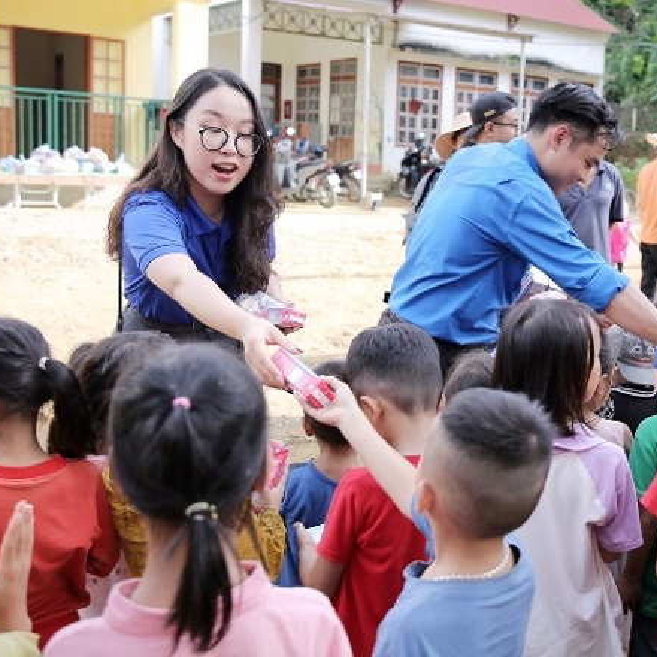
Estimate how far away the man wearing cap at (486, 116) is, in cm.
518.0
